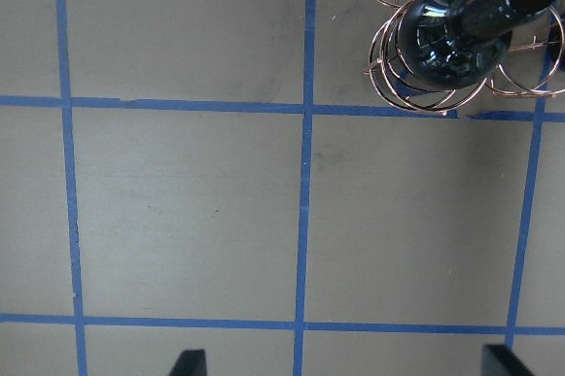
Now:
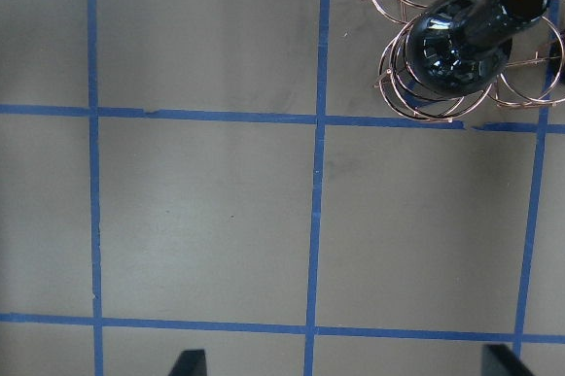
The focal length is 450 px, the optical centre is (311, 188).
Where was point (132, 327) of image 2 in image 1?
[115, 326]
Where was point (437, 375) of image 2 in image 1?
[428, 368]
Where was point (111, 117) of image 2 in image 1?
[85, 107]
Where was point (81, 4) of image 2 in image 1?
out of view
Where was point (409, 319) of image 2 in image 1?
[401, 313]
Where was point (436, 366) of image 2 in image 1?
[427, 360]
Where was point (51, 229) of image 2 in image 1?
[26, 226]
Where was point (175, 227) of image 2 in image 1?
[157, 223]
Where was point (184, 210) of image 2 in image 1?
[166, 205]
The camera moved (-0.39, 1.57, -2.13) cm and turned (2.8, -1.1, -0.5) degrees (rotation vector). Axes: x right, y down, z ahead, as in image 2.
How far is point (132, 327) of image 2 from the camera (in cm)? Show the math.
In image 1: (115, 326)
Lens distortion: small
Corrected for the turn = (115, 326) rotated by (-2.8, 1.1, 0.5) degrees = (121, 347)
Shift in y = 347 − 327 = 20 px
Pixels from centre = 347 − 188 = 159 px
Depth = (focal length × move down − pixels from centre × move ahead) ÷ shift = (450 × 1.57 − 159 × (-2.13)) ÷ 20 = (706.5 − (-338.67)) ÷ 20 = 1045.17 ÷ 20 = 52.3 cm
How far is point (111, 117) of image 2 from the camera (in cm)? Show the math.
In image 1: (85, 107)
Lens distortion: small
Corrected for the turn = (85, 107) rotated by (-2.8, 1.1, 0.5) degrees = (98, 128)
Shift in x = 98 − 111 = -13 px
Pixels from centre = 98 − 311 = -213 px
Depth = (focal length × move right − pixels from centre × move ahead) ÷ shift = (450 × (-0.39) − (-213) × (-2.13)) ÷ (-13) = (-175.5 − 453.69) ÷ (-13) = -629.19 ÷ (-13) = 48.4 cm
